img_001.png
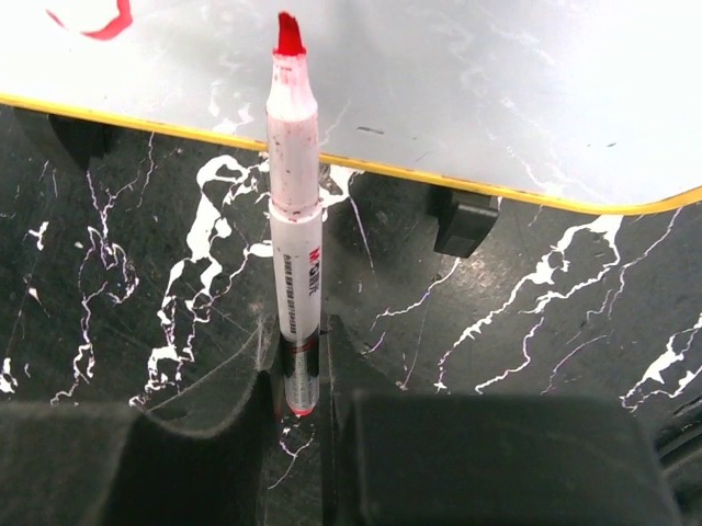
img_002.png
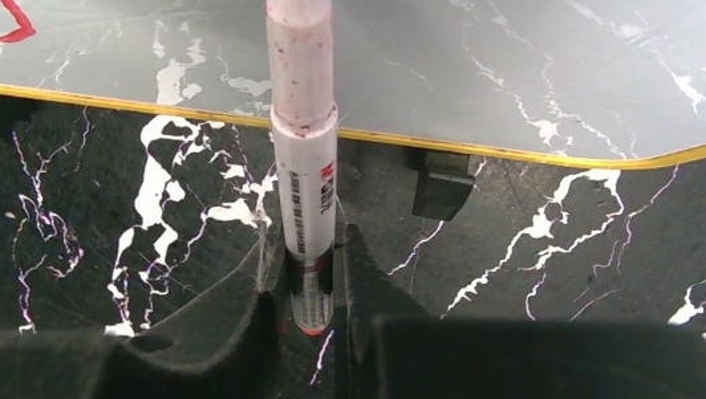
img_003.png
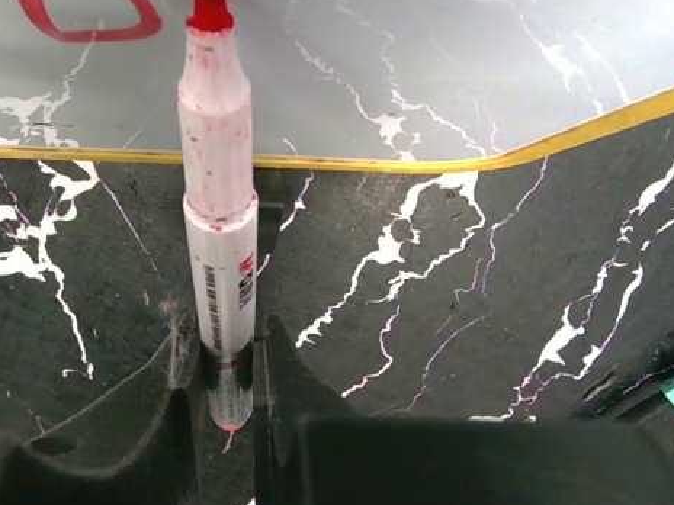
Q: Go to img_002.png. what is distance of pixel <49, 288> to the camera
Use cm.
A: Roughly 24.3 centimeters.
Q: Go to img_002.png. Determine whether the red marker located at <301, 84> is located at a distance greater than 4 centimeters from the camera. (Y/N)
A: Y
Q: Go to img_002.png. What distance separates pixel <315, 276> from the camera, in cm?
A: 12.3 centimeters from the camera.
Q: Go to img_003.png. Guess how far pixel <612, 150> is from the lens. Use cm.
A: It's 17.1 centimeters away.
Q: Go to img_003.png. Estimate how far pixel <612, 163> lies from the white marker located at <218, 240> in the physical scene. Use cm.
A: Estimated: 12.4 centimeters.
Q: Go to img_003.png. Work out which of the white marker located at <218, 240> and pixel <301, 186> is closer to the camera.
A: I'd say the white marker located at <218, 240>.
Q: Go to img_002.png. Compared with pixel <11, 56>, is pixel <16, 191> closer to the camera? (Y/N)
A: N
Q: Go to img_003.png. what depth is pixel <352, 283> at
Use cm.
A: Pixel <352, 283> sits about 18.8 centimeters away.
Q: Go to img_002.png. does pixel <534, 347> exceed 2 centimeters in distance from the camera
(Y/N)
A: Y
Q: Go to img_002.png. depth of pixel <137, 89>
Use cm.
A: Roughly 14.0 centimeters.
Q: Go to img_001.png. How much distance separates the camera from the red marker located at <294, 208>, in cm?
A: 8.7 centimeters, roughly.
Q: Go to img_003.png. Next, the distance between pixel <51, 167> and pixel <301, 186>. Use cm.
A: approx 6.8 centimeters
